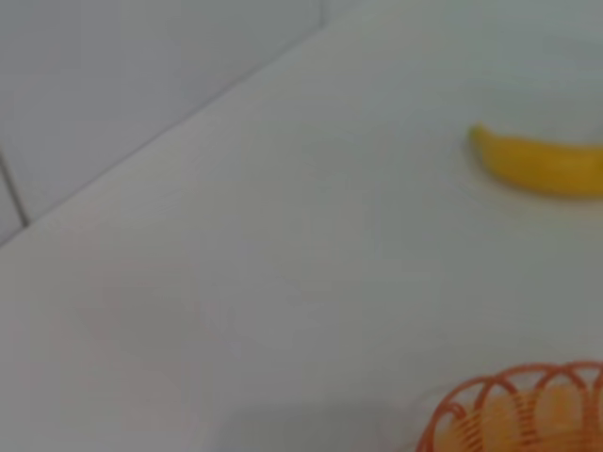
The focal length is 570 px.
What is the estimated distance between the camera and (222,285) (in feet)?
1.242

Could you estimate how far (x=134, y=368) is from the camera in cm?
33.4

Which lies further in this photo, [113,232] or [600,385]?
[113,232]

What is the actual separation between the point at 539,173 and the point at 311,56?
28.3 cm

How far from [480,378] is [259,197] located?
0.210 m

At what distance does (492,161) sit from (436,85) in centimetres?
14.2

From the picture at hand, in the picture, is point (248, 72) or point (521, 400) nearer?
point (521, 400)

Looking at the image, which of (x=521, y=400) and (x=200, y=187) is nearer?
(x=521, y=400)

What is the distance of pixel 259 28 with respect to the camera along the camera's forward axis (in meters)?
0.560

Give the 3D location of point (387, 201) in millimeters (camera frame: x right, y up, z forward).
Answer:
(70, 20, 435)

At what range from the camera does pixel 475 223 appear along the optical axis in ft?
1.363

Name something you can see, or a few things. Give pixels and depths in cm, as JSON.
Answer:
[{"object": "banana", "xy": [546, 165], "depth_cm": 42.6}]

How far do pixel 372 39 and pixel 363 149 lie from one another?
209 millimetres

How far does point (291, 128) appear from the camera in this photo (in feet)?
1.678

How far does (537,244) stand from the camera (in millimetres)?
399

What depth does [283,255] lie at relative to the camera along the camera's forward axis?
1.301 ft

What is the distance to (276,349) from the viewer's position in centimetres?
34.1

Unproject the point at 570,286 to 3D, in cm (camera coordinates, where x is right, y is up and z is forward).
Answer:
(17.5, -3.7, 36.9)
